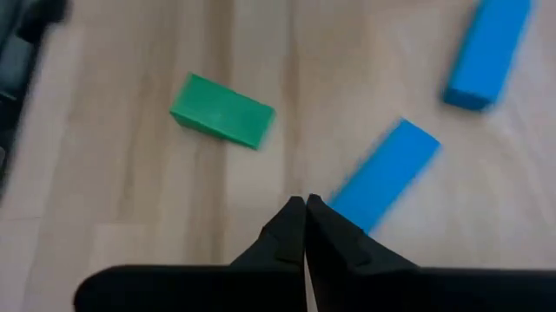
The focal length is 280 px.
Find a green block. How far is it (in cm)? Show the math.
Position in the image: (211, 109)
Opposite edges: (179, 95), (265, 132)
Apparent size = sqrt((265 - 179)^2 + (132 - 95)^2) = 94 px
Actual size ≈ 5.9 cm
Distance from the camera = focal length * actual size / apparent size = 280 * 5.9 / 94 = 17.6 cm
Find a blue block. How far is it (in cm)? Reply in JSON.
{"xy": [481, 68], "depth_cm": 14.7}
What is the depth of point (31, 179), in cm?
21.2
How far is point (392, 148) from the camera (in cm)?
14.5
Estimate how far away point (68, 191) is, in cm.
20.1
